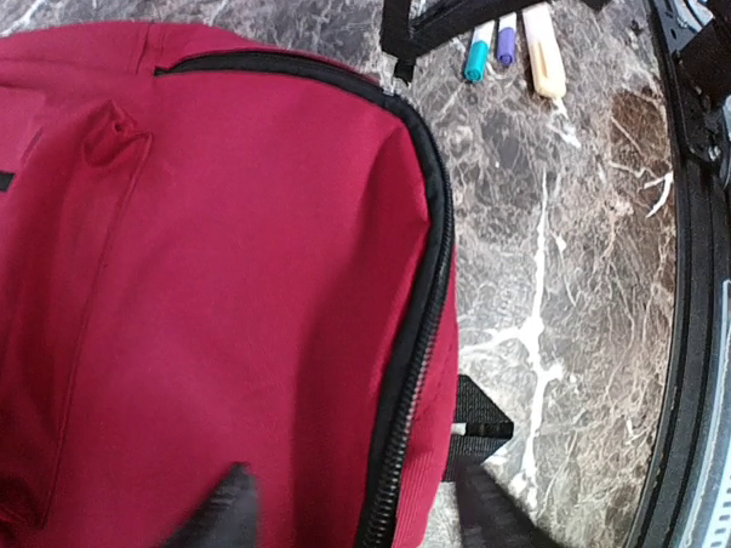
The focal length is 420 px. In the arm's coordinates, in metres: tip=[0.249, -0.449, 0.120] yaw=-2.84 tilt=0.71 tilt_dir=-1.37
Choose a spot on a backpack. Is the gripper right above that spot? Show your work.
Backpack: at (213, 223)
Where the gripper would land: (349, 460)
Error right in the picture ≈ -0.053 m
Error up in the picture ≈ 0.089 m
Picture right, in the arm's axes = (cos(yaw), sin(yaw)) = (cos(-2.84), sin(-2.84)) = (-0.955, -0.297)
Picture up, in the arm's axes = (-sin(yaw), cos(yaw)) = (0.297, -0.955)
Move = error right × picture right + error up × picture up = -0.053 × (-0.955, -0.297) + 0.089 × (0.297, -0.955) = (0.077, -0.069) m
Target = tip + move = (0.249, -0.449) + (0.077, -0.069) = (0.326, -0.518) m
Length of the move = √(0.077² + (-0.069)²) = 0.103 m
Lined up (within 0.02 m)? 0.103 ≥ 0.02, so no
